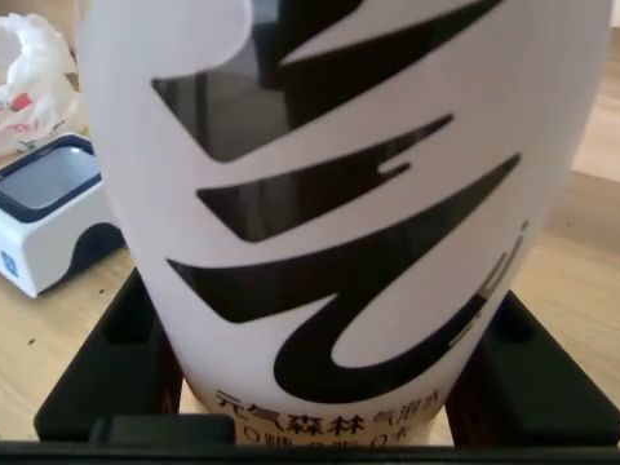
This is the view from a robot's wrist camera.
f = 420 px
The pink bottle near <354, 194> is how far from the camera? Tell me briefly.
Estimated at 0.051 m.
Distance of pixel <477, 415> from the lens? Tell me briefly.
About 0.081 m from the camera.
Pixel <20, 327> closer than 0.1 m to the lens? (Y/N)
N.
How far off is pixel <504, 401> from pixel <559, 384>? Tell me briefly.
Roughly 0.011 m.
